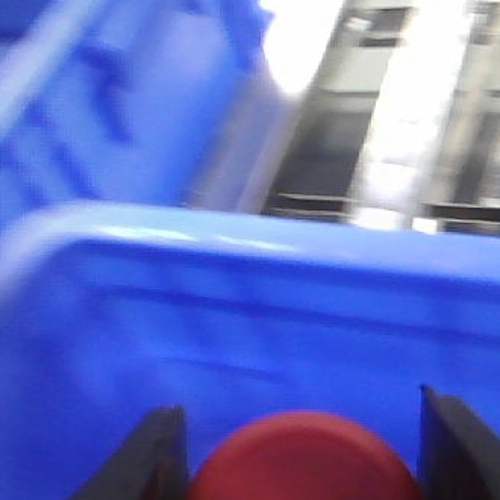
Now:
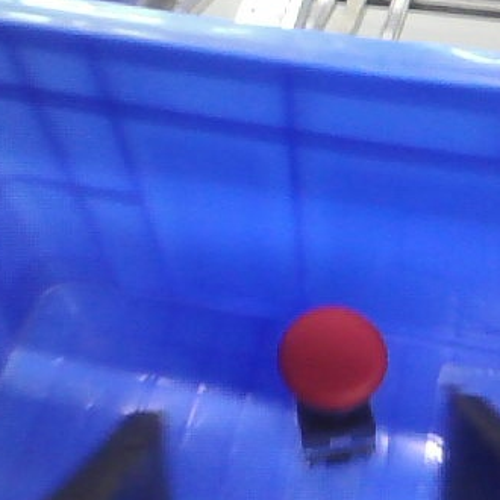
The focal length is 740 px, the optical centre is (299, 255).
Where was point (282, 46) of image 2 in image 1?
[435, 260]
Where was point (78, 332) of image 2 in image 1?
hidden
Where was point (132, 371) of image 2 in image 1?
out of view
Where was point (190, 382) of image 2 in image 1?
out of view
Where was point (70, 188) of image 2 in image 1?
[215, 367]
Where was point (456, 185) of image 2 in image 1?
out of view
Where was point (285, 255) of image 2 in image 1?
hidden
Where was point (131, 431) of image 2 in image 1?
on the gripper
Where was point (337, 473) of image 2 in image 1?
out of view
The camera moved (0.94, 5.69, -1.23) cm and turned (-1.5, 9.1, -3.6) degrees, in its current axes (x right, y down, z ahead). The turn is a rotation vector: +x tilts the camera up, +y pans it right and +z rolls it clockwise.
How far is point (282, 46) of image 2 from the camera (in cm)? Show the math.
Same point in image 1: (435, 260)
Lens distortion: small
Corrected for the turn = (435, 260) rotated by (1.5, -9.1, 3.6) degrees = (316, 245)
Parallax in y = 245 - 46 = 199 px
Pixels from centre = 245 - 255 = -10 px
Depth = (focal length * move down - pixels from centre * move ahead) / parallax = (740 * 5.69 - (-10) * (-1.23)) / 199 = (4210.6 - 12.3) / 199 = 4198.3 / 199 = 21.1 cm
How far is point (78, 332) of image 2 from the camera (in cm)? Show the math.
Same point in image 1: hidden, so can't triangulate
Depth ≈ 33.2 cm
